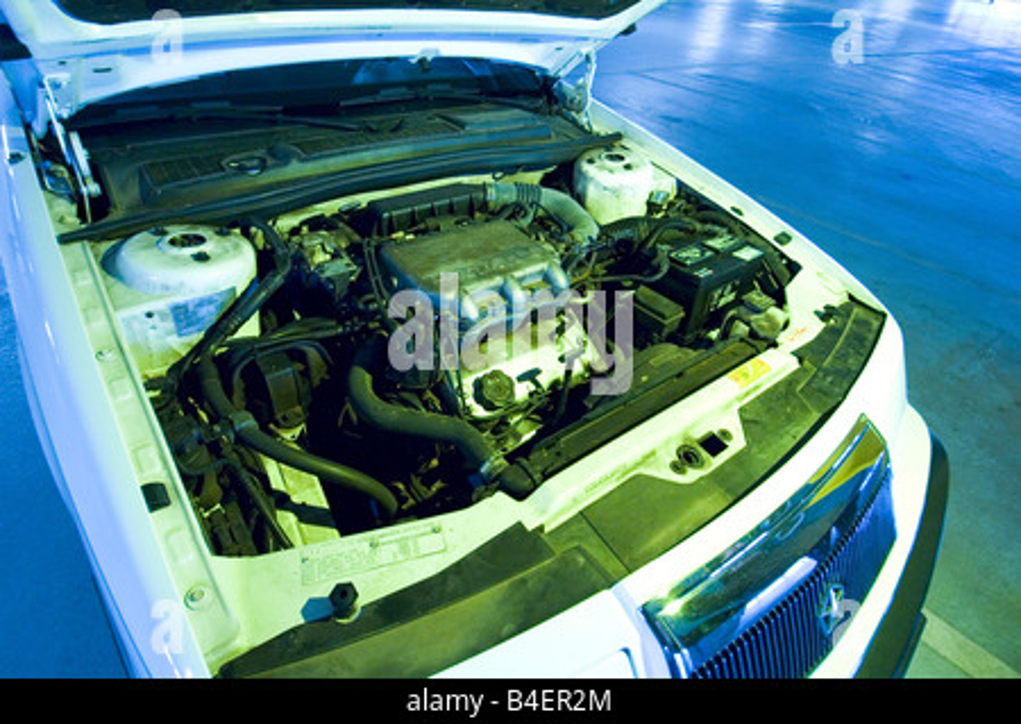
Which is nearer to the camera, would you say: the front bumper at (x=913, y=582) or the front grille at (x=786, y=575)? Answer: The front grille
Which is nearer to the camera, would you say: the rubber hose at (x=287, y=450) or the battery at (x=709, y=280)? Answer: The rubber hose
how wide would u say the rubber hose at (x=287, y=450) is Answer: Approx. 26 millimeters
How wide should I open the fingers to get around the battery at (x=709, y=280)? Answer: Approx. 159 millimeters
